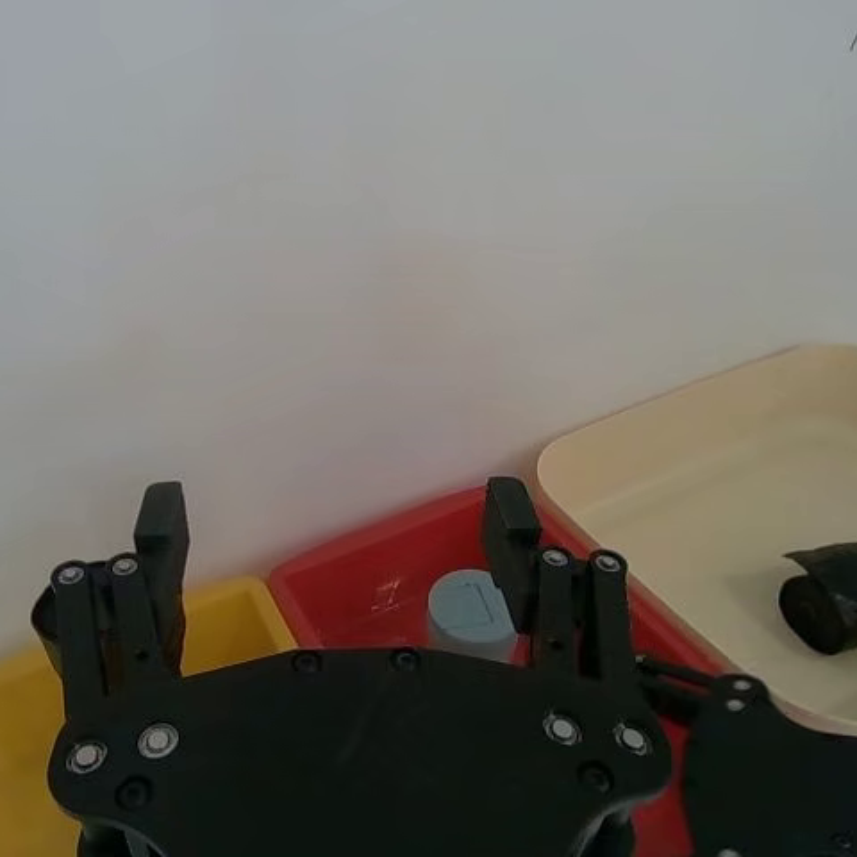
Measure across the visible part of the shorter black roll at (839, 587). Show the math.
True span ≈ 7.2 cm
Edges: (839, 543), (839, 652)
Span in pixels = 652 − 543 = 109 px
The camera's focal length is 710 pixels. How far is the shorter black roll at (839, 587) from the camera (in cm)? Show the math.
Depth = focal length × true span / span in pixels = 710 × 7.2 / 109 = 46.9 cm
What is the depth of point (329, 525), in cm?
46.4
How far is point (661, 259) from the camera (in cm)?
46.3
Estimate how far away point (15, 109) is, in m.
0.270
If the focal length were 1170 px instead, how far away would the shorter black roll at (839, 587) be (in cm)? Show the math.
Depth = focal length × true span / span in pixels = 1170 × 7.2 / 109 = 77.3 cm
